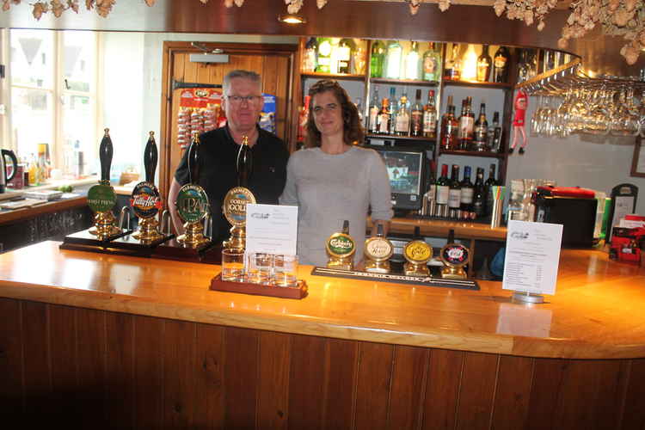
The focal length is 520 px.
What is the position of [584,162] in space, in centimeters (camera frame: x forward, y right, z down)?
(436, 220, -44)

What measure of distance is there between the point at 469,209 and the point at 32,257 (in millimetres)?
3144

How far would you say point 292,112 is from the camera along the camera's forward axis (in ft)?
14.3

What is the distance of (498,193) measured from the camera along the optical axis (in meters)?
3.88

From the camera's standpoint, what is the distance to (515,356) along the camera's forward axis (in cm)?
153

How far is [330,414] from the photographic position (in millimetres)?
1615

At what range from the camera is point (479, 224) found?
398 centimetres

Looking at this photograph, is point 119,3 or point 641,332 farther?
point 119,3

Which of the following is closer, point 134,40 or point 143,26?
point 143,26

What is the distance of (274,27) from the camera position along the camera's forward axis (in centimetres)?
212

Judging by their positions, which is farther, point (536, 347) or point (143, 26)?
point (143, 26)

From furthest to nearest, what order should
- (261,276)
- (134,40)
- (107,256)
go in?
(134,40) > (107,256) > (261,276)

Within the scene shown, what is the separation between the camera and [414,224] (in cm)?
386

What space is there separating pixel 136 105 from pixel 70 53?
2.54 ft

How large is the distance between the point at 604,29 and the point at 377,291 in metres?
1.14

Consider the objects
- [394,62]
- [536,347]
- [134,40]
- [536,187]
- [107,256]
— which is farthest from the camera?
[134,40]

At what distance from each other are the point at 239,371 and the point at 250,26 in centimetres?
135

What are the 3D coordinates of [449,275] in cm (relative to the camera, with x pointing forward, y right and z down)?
(197, 48, 23)

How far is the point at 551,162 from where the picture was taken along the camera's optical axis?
4.39m

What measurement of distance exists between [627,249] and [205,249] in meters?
2.08

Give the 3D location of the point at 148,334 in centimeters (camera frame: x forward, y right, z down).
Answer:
(170, -57, 39)

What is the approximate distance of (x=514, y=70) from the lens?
3992 millimetres

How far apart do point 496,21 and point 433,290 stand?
0.96 meters
